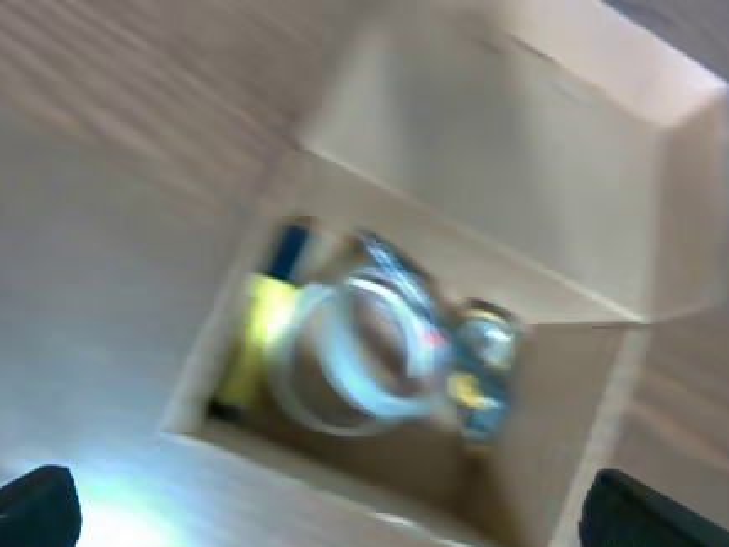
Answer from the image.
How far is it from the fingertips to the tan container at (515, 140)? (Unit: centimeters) Approximately 24.0cm.
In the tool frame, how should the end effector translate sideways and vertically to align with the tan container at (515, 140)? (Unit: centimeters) 9.7cm right; 2.4cm up.
